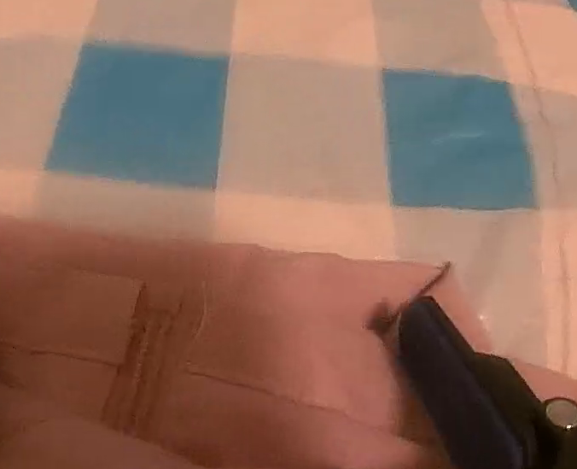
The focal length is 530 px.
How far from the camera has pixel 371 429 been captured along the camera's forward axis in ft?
0.374

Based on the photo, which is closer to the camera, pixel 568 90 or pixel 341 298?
pixel 341 298

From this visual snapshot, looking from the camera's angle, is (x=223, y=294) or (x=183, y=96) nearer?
(x=223, y=294)

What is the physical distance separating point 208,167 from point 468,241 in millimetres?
83

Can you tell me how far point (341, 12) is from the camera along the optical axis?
188mm

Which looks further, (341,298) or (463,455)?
(341,298)

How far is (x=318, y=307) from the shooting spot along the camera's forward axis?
0.130m

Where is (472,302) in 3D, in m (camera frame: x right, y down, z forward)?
(0.055, 0.021, 0.149)

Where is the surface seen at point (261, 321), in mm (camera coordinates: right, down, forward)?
(-6, 21, 126)

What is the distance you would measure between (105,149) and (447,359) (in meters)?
0.115

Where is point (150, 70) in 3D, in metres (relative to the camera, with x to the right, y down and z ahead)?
(-0.046, -0.055, 0.165)

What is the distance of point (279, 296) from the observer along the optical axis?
0.130 meters

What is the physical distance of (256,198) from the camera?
0.155 metres

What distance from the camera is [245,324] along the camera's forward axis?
125 mm

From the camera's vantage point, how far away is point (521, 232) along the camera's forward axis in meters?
0.158

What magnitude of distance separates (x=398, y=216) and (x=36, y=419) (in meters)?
0.114

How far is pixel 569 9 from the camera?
0.655 ft

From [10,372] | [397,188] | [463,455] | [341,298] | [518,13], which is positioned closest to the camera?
[463,455]

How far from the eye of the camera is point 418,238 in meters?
0.156

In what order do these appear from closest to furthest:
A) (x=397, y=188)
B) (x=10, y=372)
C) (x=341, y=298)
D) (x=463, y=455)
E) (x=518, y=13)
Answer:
(x=463, y=455) < (x=10, y=372) < (x=341, y=298) < (x=397, y=188) < (x=518, y=13)

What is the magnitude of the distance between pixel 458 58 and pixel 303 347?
126 mm

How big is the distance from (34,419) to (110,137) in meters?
0.090

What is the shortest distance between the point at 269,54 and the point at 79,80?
66 millimetres
